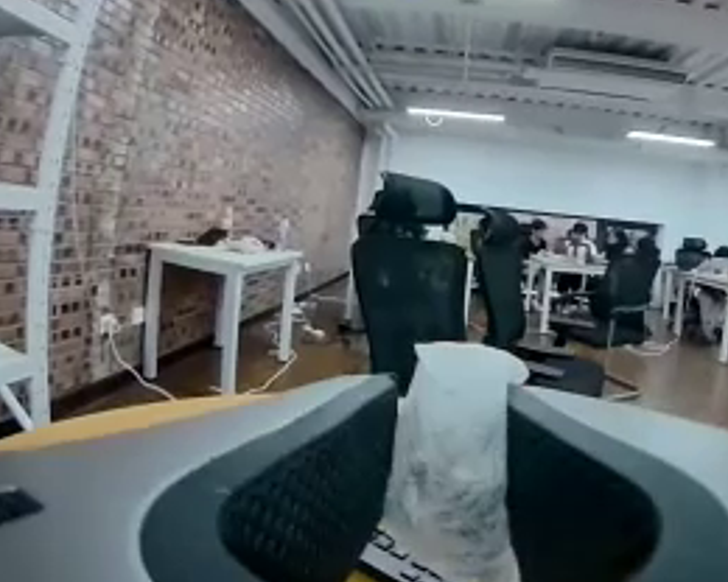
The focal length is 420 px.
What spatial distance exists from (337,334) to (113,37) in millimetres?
2719

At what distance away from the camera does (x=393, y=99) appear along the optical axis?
4548mm

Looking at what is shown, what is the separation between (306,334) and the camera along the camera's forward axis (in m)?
3.584

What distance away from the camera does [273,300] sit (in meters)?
3.945

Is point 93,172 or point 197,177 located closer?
point 93,172

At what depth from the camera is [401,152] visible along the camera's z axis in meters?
4.682

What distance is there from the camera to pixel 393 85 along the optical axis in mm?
4461

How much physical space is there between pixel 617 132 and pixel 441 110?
2.027 metres

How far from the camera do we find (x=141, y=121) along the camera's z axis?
193.7 centimetres

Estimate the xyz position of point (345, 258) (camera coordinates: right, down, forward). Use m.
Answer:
(-0.265, -0.449, 6.104)

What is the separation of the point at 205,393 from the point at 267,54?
2358 mm

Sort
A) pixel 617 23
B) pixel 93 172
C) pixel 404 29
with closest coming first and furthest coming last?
pixel 93 172 → pixel 617 23 → pixel 404 29

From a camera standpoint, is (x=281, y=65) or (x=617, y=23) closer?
(x=617, y=23)

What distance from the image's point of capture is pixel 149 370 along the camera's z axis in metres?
2.362

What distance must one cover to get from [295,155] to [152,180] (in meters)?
1.876

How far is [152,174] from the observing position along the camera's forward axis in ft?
6.984

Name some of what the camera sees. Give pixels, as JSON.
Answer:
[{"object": "small translucent white packet", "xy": [457, 477]}]

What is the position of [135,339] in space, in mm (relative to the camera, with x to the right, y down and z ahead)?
(-1223, 298, 2278)
